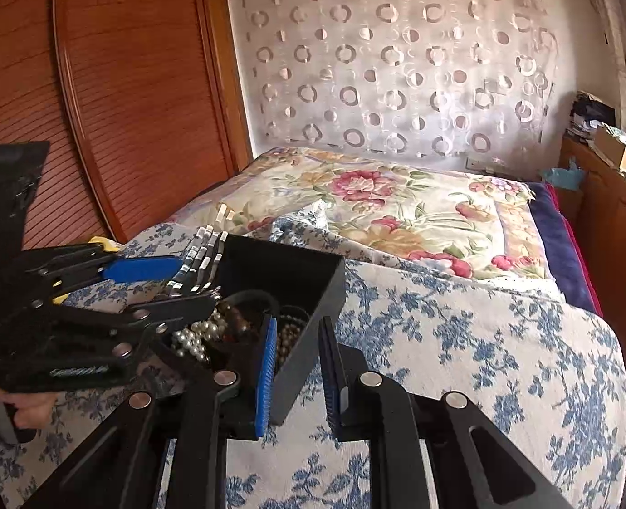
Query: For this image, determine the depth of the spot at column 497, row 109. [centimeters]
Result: 137.8 cm.
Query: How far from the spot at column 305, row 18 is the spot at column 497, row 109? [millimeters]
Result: 1458 mm.
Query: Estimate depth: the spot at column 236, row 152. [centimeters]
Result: 134.3 cm.
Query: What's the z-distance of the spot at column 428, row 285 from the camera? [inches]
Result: 10.2 in.
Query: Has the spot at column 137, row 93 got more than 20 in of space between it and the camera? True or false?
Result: True.
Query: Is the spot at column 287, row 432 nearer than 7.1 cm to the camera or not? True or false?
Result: False.
